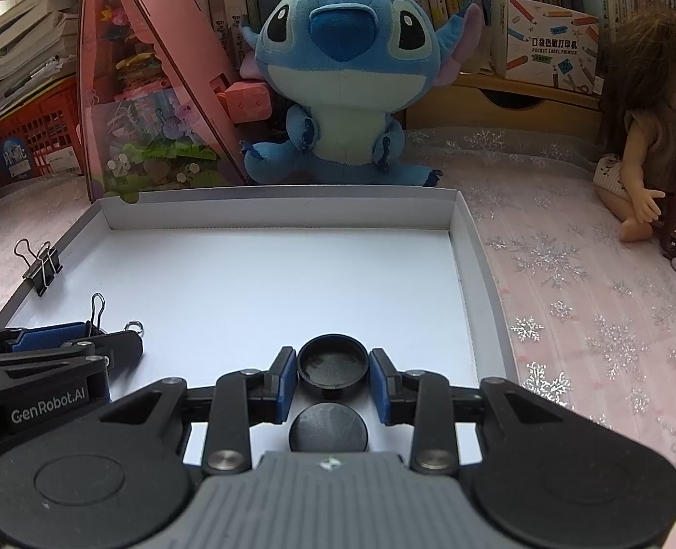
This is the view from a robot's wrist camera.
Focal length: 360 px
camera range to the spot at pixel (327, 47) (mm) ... 211
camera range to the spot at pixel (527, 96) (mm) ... 311
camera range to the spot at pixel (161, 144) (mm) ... 281
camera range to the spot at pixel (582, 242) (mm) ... 237
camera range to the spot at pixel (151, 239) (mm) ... 260
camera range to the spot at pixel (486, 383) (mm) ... 87
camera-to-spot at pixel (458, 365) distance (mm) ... 170
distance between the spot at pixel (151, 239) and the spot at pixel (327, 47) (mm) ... 197
